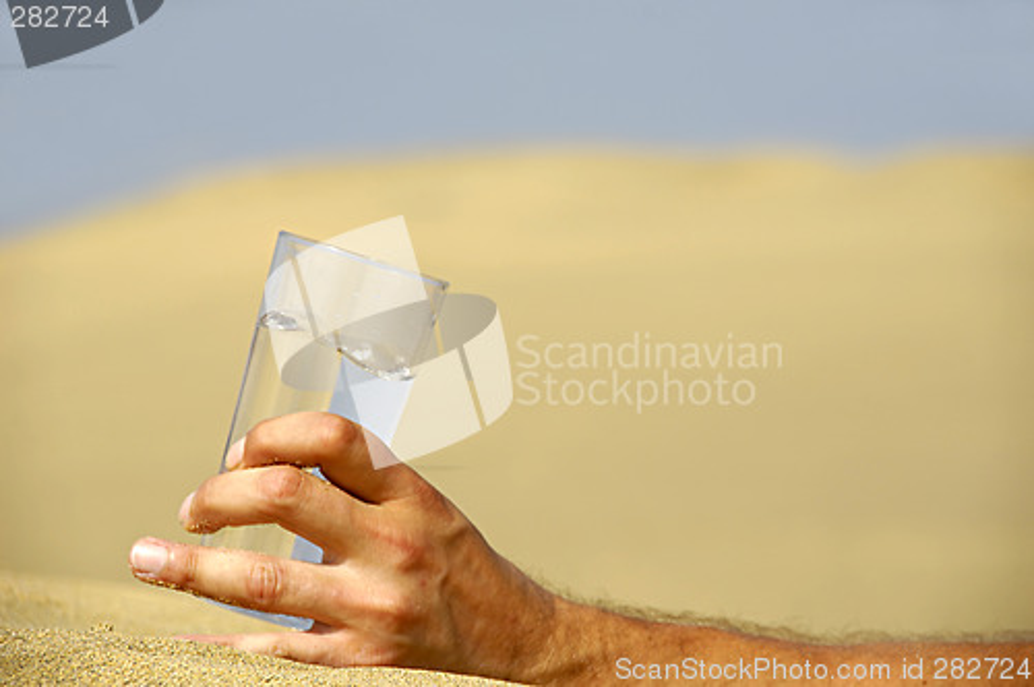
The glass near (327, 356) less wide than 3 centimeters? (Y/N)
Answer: N
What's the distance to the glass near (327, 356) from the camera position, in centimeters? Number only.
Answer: 62.9
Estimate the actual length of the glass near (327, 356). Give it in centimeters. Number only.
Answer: 14.0
